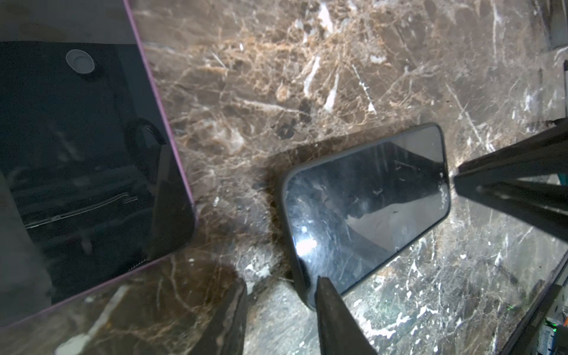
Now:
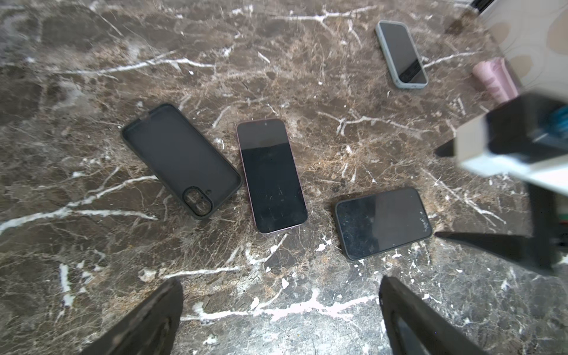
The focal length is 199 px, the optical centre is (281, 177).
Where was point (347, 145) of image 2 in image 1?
[322, 5]
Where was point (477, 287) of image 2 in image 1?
[475, 272]
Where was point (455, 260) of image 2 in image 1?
[462, 241]
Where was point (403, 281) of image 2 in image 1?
[395, 299]
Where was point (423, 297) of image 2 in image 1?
[419, 314]
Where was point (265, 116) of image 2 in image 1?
out of view
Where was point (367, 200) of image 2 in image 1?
[359, 160]
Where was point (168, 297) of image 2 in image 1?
on the gripper
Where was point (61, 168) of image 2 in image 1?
out of view
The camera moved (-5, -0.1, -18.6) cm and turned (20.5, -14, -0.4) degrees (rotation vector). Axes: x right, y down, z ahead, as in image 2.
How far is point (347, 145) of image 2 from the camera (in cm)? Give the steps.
In image 1: (322, 5)
Lens distortion: small, but non-square pixels can throw off triangulation
Depth by eye ≈ 31.7 cm
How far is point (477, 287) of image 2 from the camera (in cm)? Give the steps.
In image 1: (475, 272)
Lens distortion: small, but non-square pixels can throw off triangulation
Depth by eye ≈ 29.3 cm
